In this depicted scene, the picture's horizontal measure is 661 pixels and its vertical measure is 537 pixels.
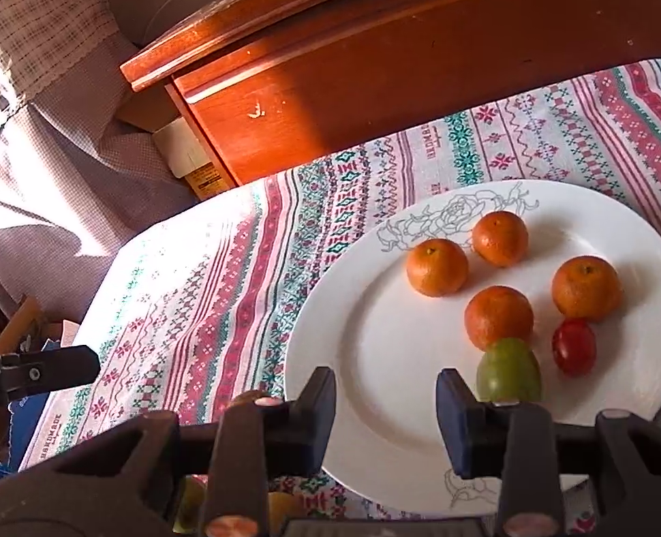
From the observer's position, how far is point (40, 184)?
57.4 cm

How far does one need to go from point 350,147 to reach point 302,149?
44mm

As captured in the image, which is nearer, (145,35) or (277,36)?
(277,36)

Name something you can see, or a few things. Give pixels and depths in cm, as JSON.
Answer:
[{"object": "red tomato", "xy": [574, 346], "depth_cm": 19.3}, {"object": "green fruit", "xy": [509, 370], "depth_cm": 19.2}]

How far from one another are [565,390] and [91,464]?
0.612 feet

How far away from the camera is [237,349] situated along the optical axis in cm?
32.1

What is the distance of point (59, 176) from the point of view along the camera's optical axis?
1.871 feet

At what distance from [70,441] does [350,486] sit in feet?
0.82

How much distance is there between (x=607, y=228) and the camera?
0.782 ft

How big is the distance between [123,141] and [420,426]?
551 millimetres

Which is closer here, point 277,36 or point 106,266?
point 277,36

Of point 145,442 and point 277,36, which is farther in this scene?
point 277,36

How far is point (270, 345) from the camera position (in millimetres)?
311

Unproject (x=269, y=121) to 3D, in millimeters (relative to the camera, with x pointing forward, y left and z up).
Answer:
(433, 55, 128)

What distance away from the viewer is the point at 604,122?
317 mm

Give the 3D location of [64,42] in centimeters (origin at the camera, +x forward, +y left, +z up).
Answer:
(55.8, 36.0, 29.3)

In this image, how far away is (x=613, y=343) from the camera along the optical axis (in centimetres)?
19.7

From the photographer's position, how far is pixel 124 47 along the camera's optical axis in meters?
0.66
